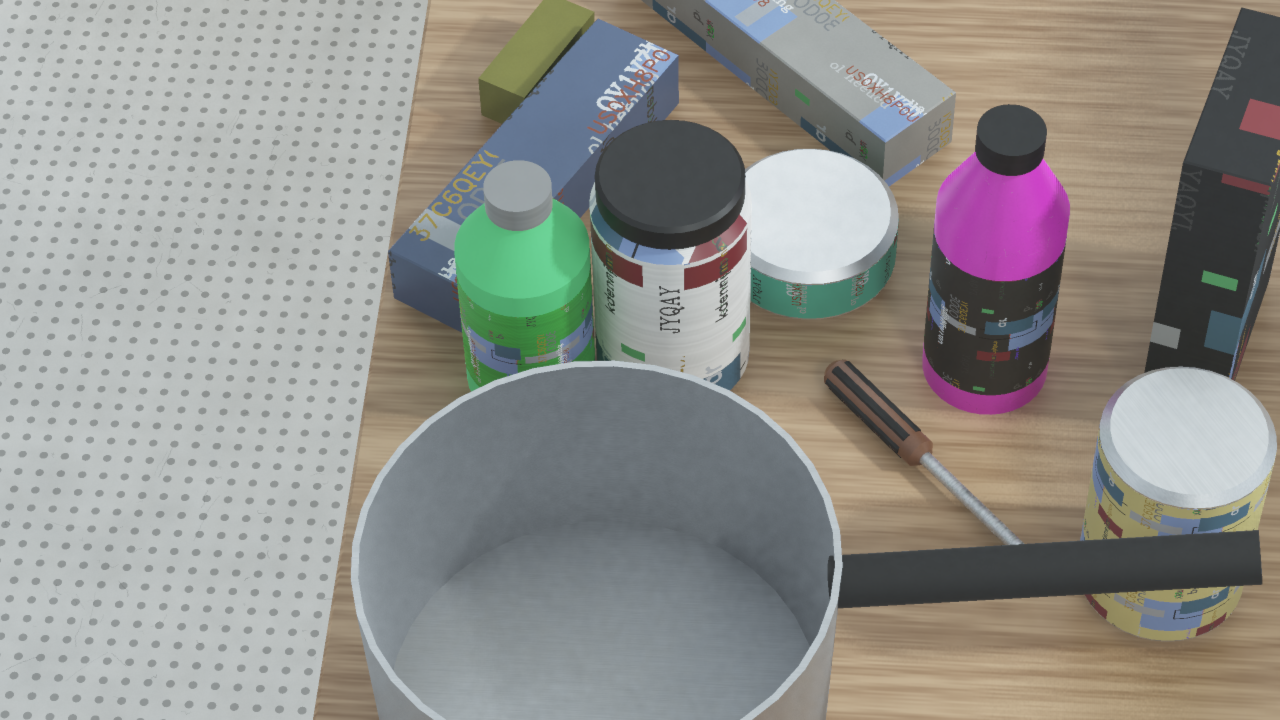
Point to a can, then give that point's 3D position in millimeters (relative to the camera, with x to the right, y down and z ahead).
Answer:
(1177, 484), at (223, 52, 1267)

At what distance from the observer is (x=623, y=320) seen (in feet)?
4.54

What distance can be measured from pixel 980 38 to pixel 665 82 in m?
0.17

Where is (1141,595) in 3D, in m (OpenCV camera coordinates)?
(0.217, 0.102, 1.321)

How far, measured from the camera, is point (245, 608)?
2220 mm

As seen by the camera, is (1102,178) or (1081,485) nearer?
(1081,485)

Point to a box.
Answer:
(1225, 211)

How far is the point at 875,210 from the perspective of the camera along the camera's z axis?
57.46 inches

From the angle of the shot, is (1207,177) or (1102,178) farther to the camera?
(1102,178)

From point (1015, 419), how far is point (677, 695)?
0.22 meters

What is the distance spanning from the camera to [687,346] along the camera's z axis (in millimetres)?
1387

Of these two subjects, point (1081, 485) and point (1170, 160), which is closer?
point (1081, 485)

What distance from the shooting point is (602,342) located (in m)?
1.42

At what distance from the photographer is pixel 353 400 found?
7.658 ft

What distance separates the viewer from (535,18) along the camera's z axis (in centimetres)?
155.2

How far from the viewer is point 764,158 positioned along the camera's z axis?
148.4 centimetres

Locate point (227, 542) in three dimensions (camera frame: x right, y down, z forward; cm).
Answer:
(-30.4, 13.5, 225.6)

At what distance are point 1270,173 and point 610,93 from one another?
36.1cm

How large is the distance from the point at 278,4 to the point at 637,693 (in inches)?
54.03
